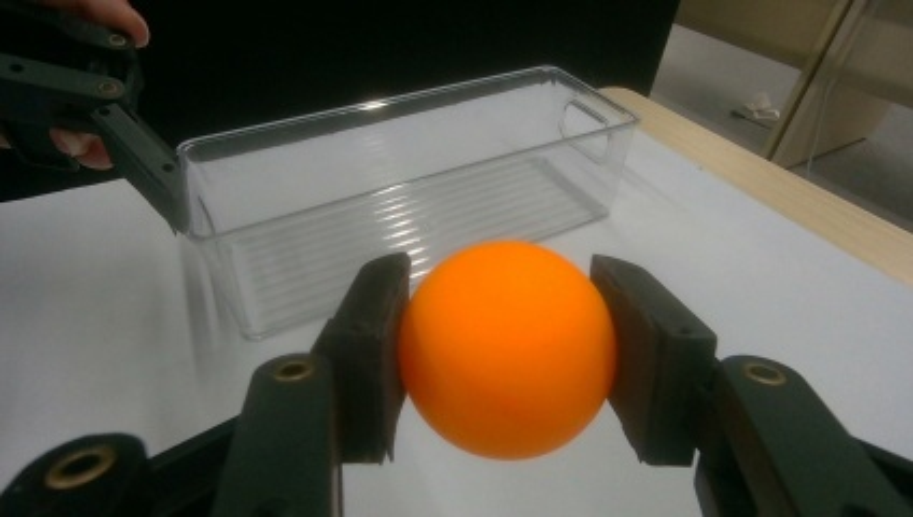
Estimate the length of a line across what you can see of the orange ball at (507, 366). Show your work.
Real span ~ 3.6 cm
Opposite edges: (507, 242), (507, 457)
Span in the image = 457 - 242 = 215 px
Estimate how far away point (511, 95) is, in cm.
34.2
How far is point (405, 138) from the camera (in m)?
0.326
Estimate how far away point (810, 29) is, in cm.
135.8
